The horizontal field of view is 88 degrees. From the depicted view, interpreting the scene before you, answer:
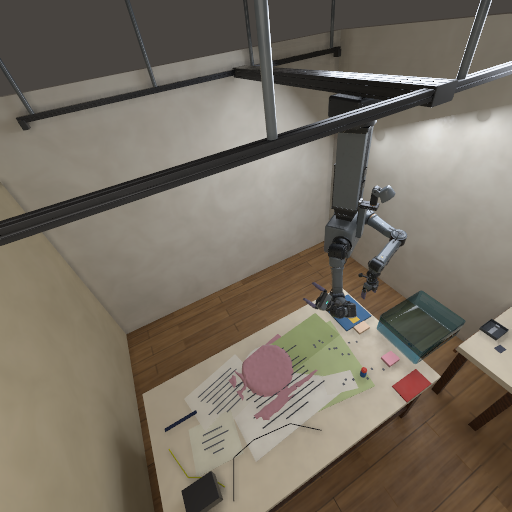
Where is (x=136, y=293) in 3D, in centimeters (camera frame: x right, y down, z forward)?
(-140.1, 44.0, 307.9)

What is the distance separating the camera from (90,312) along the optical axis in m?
2.540

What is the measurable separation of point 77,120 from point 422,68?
2689 millimetres

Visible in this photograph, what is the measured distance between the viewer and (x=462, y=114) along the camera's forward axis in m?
1.940

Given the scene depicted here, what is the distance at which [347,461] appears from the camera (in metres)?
2.123

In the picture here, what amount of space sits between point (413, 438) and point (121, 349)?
2.943 metres

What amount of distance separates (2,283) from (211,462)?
1.616 meters

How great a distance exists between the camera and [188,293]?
11.354ft

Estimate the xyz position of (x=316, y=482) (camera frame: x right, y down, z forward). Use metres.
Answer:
(0.473, 1.770, 2.052)

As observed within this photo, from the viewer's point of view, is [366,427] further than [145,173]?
No

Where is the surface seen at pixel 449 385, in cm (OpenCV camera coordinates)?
(179.6, 120.2, 243.8)

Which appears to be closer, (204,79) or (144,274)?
(204,79)

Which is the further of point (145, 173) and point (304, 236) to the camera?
point (304, 236)

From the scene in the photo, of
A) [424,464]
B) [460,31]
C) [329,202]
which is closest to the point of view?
[460,31]

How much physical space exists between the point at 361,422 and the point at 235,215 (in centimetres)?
231.8

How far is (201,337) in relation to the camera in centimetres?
316.5

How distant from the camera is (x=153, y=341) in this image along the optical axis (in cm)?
321.0

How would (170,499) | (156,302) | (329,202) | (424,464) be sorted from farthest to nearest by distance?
1. (329,202)
2. (156,302)
3. (424,464)
4. (170,499)

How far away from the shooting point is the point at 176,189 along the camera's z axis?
2.631 m

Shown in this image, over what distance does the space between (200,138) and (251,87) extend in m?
0.666

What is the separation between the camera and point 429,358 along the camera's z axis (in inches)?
103.99

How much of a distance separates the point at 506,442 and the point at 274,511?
74.99 inches

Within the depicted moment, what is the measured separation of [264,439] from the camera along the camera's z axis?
65.33 inches
